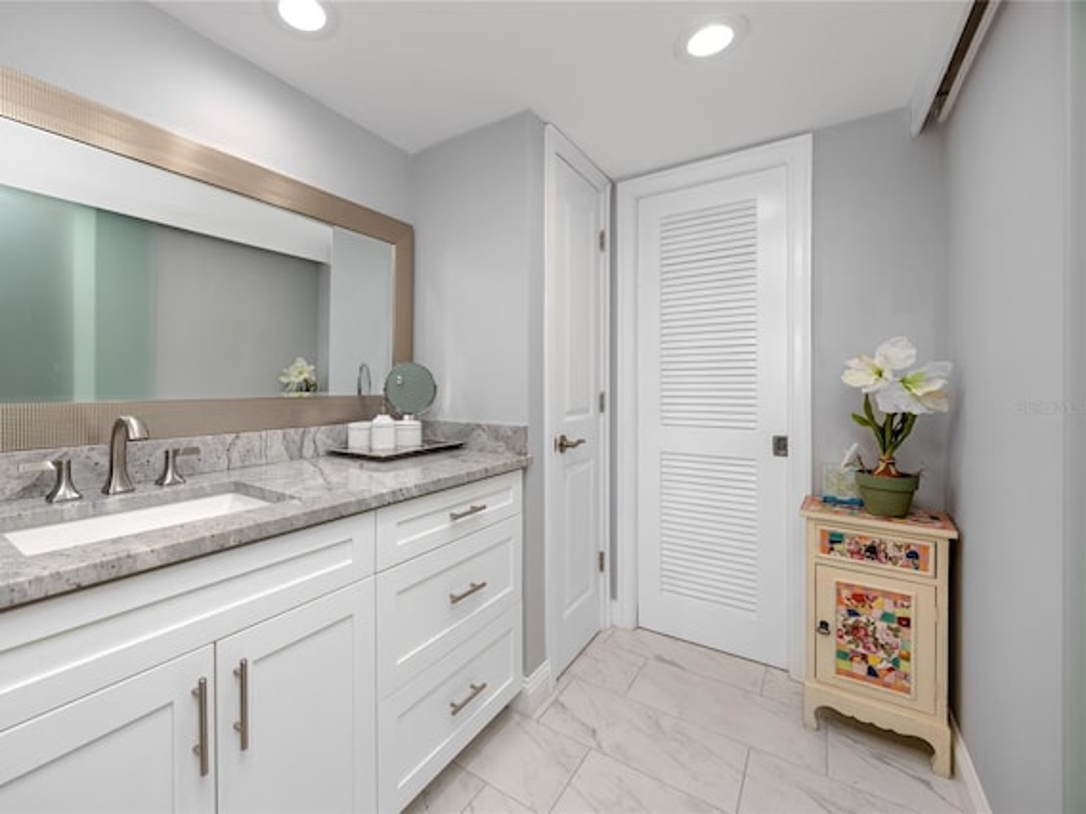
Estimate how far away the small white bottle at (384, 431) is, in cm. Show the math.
Opposite edges: (383, 413), (383, 453)
Physical size ~ 13.7 cm
Size in the image = 453 - 413 = 40 px
Focal length ~ 500 px
Depth = focal length * physical size / size in the image = 500 * 13.7 / 40 = 171.2 cm
